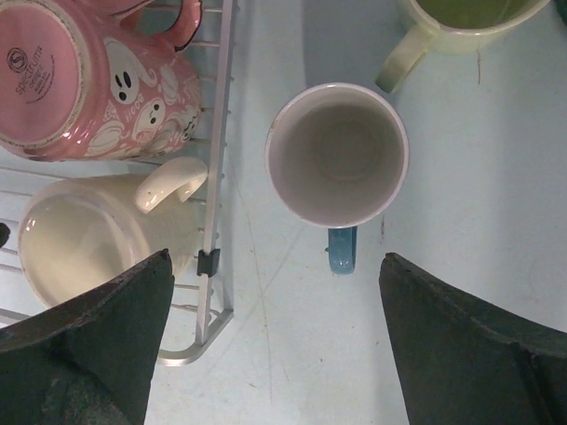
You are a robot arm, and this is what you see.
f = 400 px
**With fake shallow focus locked on the nearest part of the scene, which of the speckled pink mug at [83, 88] or the blue mug at [338, 139] would look softer?**
The blue mug.

**If the cream mug at [464, 19] had to be moved to sit on the centre marker, should it go right or left?**
Left.

**Suppose the blue mug at [338, 139] gets carried past the speckled pink mug at [83, 88] to its far side. Would it go left or right across the image?**
Left.

**Gripper shoves the cream mug at [464, 19] sideways, camera view: which way does it go, right or left?**
Right.

**Which would be the incorrect pick if the instruction was 'take the one on the right in this view', the speckled pink mug at [83, 88] or the blue mug at [338, 139]?**
The speckled pink mug.

**After rotating the image 180 degrees, would the blue mug at [338, 139] be shown higher than the cream mug at [464, 19]?**
Yes.

